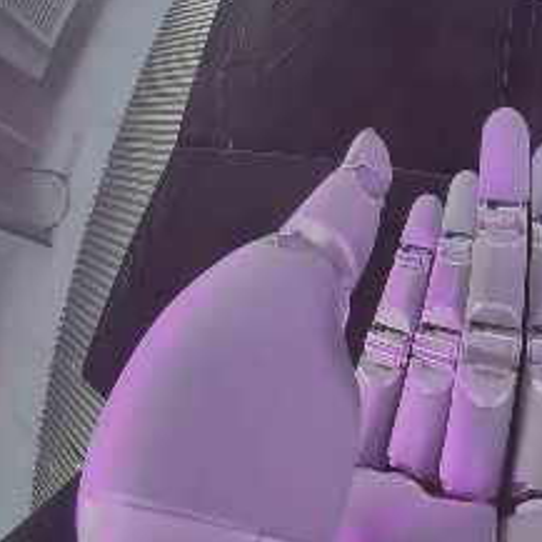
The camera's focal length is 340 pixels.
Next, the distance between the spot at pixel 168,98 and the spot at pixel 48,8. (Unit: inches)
44.7 in

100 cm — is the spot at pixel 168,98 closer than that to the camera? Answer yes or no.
no

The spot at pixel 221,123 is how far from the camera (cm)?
106.0 cm

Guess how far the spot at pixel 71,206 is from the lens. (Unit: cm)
151.8 cm

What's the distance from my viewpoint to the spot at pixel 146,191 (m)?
1.222 m

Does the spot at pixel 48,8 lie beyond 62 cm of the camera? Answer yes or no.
yes

